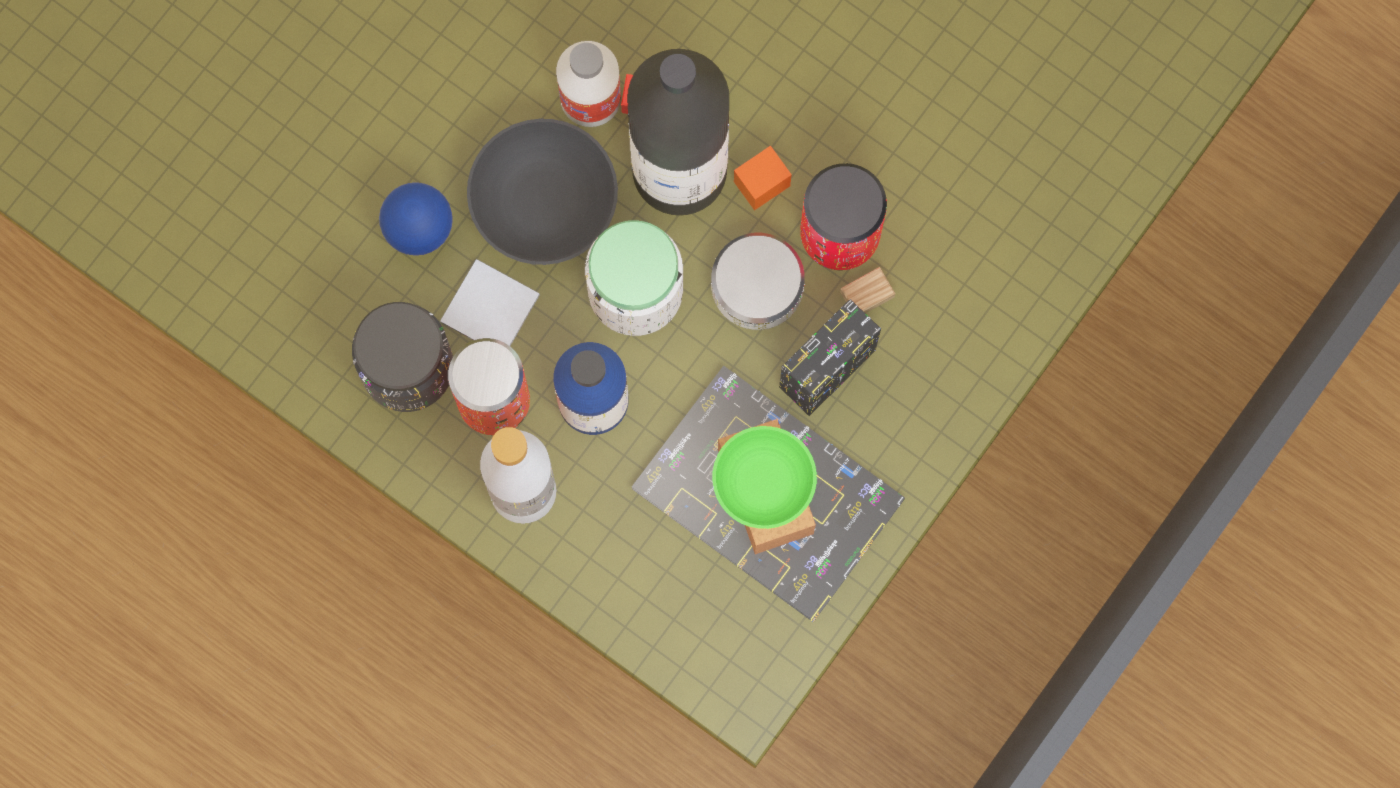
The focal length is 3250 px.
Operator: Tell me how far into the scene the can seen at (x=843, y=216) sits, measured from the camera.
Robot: 2.89m
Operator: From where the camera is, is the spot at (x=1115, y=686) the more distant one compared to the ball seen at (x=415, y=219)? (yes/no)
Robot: yes
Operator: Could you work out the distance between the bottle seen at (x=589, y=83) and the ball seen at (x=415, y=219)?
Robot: 0.20m
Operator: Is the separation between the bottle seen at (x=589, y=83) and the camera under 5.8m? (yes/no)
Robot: yes
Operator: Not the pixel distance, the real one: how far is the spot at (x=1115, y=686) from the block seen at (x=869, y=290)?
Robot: 0.88m
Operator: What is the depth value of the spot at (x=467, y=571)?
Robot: 3.71m
